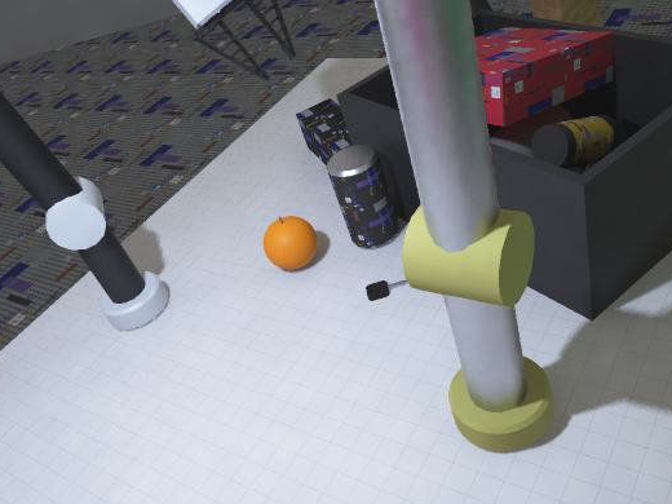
Q: What's the camera depth reading for the can at pixel (363, 195)?
A: Around 802 millimeters
Q: Give me the range from the camera to the surface at (493, 58).
A: Around 729 millimeters
Q: From the camera's viewpoint, is the surface at (387, 96) closer in than the surface at (516, 261)?
A: No
Q: Work out how far the bottle at pixel (579, 140) is from the camera's viewpoint.
A: Around 700 millimeters
Q: Let me check the distance from the key at pixel (381, 290) to the can at pixel (363, 195).
A: Around 117 millimeters
Q: From where this photo was taken, how far away is the box at pixel (539, 69)?
A: Around 698 millimeters
Q: how far the bottle at pixel (579, 140) from the box at pixel (539, 69)
A: Around 87 millimeters
